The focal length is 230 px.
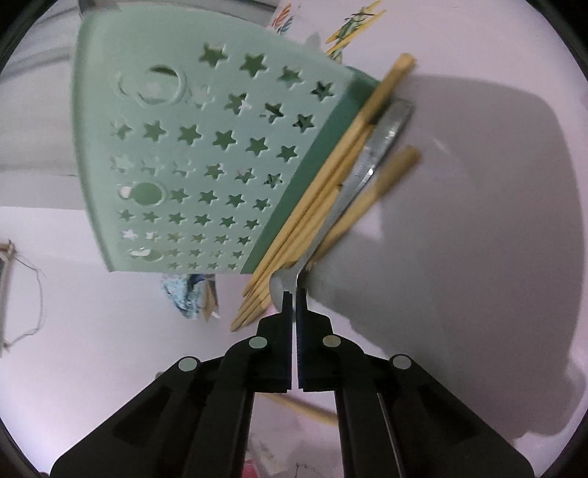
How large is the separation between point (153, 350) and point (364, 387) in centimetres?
158.7

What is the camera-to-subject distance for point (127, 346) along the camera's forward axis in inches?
41.76

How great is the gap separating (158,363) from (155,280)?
22.38 inches

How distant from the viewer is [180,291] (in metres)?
1.166

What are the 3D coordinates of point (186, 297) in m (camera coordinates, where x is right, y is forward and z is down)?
(-0.607, 1.175, 0.314)

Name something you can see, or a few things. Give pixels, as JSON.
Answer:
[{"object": "pink tablecloth", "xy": [478, 184]}, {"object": "metal spoon", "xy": [368, 173]}]

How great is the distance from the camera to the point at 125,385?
0.943m

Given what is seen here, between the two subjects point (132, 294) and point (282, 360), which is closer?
point (282, 360)

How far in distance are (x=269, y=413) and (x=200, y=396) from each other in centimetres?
13.8

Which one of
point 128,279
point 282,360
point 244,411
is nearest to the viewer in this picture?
point 244,411

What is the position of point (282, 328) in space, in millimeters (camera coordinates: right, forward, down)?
(-4, 88, 35)

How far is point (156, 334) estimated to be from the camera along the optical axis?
1.202 m

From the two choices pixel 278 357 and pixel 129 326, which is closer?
pixel 278 357

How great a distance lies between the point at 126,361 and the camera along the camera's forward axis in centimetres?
101.6

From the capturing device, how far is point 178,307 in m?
1.219

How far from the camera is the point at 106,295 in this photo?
1.102 metres

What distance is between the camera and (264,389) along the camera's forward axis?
62 millimetres

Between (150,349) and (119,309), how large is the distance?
0.339m
